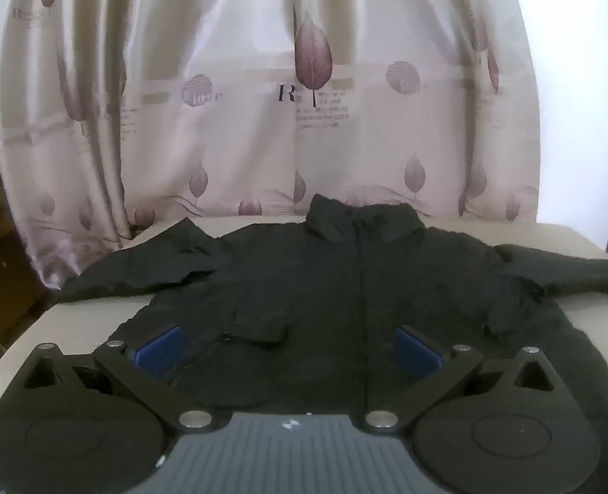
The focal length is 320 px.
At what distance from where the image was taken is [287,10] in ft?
1.808

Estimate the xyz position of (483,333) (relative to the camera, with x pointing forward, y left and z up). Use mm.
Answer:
(306, -202, -96)

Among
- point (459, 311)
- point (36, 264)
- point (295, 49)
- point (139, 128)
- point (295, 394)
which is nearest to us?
point (295, 394)

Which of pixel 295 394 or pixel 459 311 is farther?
pixel 459 311

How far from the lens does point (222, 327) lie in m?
0.340

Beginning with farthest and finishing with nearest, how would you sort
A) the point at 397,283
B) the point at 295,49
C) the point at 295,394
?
the point at 295,49, the point at 397,283, the point at 295,394

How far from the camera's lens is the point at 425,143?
26.61 inches

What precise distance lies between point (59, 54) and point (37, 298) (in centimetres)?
76.3

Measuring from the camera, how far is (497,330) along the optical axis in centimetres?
30.2

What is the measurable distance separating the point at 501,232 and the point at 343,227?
40.6cm

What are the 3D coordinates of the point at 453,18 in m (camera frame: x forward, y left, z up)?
(0.523, -0.348, 0.519)

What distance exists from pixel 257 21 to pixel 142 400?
2.454 ft

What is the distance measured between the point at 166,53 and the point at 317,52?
33.9 cm

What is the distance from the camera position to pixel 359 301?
38.8 cm

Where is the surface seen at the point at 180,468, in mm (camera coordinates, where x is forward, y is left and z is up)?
(43, 21, -39)

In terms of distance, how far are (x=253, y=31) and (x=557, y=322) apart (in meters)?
0.775

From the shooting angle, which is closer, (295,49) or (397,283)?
(397,283)

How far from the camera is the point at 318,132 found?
2.092 feet

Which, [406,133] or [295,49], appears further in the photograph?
[406,133]

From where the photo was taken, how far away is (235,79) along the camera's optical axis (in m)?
0.636

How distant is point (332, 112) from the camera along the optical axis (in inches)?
24.30

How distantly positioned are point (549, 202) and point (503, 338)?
0.656m

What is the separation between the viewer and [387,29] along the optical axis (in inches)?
22.16
